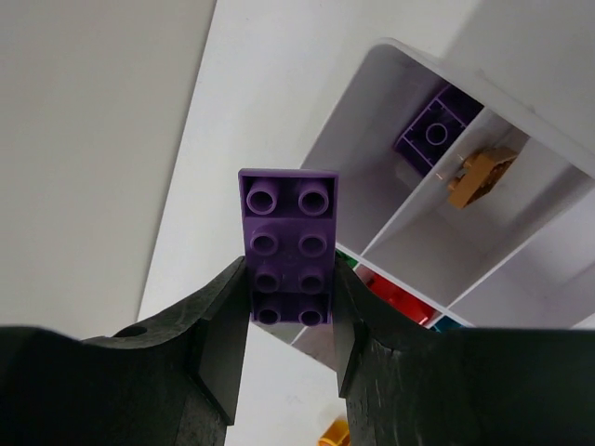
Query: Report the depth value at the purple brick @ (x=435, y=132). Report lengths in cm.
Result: 22.9 cm
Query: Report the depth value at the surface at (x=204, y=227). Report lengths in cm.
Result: 47.7 cm
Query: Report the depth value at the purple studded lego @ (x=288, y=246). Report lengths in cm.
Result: 13.1 cm
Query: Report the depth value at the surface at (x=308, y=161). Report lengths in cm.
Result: 17.9 cm
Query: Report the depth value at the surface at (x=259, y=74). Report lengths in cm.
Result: 35.6 cm
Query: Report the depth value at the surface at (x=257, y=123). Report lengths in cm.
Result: 37.3 cm
